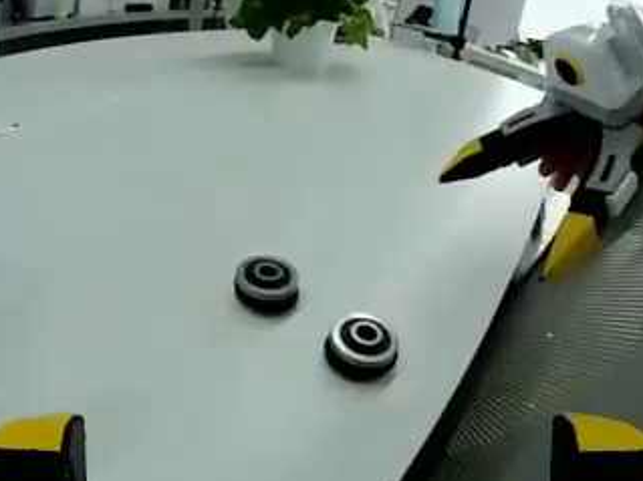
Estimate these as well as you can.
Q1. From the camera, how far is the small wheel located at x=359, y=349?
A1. The camera is 24.0 cm from the small wheel located at x=359, y=349.

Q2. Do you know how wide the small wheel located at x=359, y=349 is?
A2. Probably around 4.4 cm.

